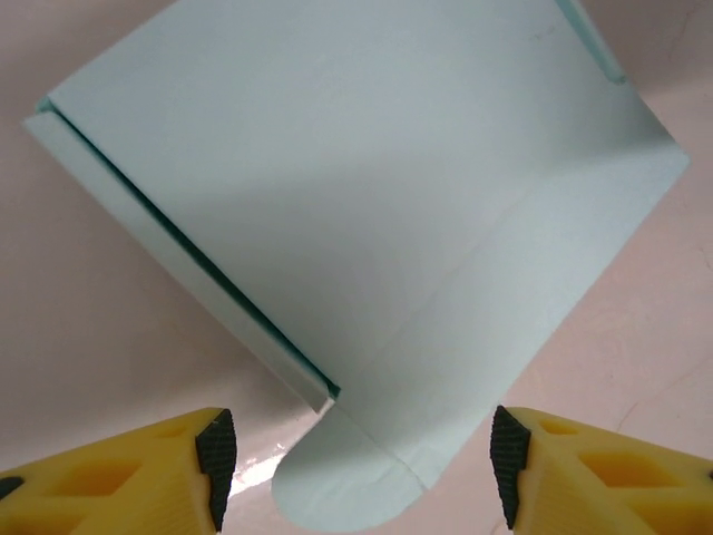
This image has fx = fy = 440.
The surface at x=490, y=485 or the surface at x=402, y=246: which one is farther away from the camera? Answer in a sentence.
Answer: It would be the surface at x=490, y=485.
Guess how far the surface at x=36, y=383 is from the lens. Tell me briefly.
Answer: 132 mm.
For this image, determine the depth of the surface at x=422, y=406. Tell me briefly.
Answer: 124 mm from the camera.
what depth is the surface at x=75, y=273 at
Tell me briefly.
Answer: Looks like 136 mm.
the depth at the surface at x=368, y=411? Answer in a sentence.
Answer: The depth is 119 mm.
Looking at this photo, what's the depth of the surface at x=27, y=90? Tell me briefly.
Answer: 133 mm from the camera.
